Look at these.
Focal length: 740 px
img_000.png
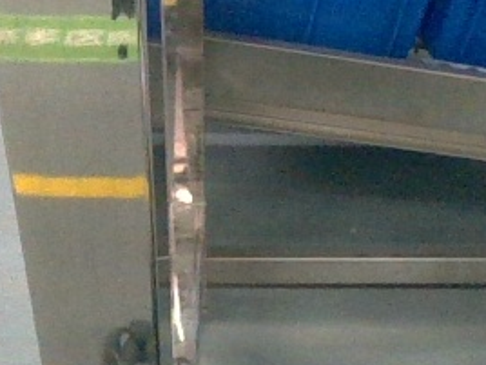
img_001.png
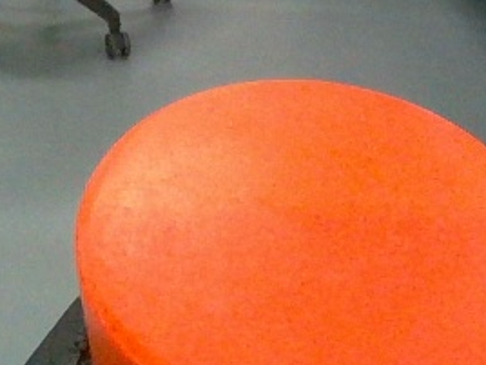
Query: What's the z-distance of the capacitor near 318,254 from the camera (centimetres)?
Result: approx. 6.4 cm
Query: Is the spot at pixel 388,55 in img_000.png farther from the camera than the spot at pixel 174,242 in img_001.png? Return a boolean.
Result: true
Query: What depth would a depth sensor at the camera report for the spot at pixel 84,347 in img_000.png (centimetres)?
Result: approx. 20.2 cm
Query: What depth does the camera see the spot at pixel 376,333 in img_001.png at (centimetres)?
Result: approx. 6.1 cm
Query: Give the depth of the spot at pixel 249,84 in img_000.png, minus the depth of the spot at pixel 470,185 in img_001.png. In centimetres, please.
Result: 75.4 cm
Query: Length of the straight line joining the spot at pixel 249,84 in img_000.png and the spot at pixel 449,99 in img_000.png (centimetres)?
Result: approx. 23.2 cm
